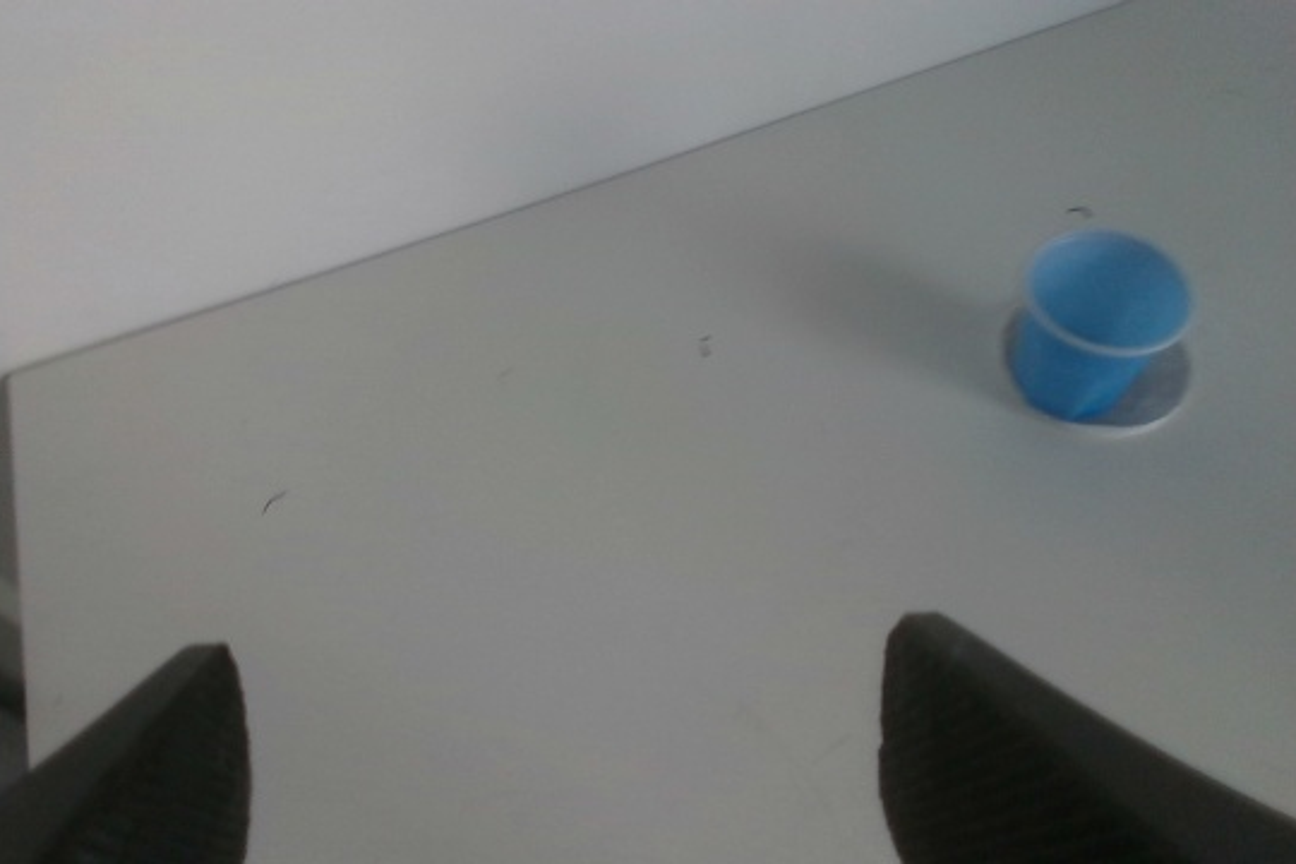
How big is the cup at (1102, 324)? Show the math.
Physical span: about 8.9 cm
Opposite edges: (1083, 418), (1121, 233)
Apparent span = sqrt((1121 - 1083)^2 + (418 - 233)^2) = 189 px
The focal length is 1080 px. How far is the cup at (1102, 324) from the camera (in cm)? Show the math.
Distance from the camera = focal length * physical span / apparent span = 1080 * 8.9 / 189 = 50.9 cm
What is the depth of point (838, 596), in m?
0.513
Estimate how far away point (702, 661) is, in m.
0.509
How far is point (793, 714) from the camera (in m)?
0.489
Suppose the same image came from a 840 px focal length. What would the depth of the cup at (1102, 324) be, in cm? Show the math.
Distance from the camera = focal length * physical span / apparent span = 840 * 8.9 / 189 = 39.6 cm
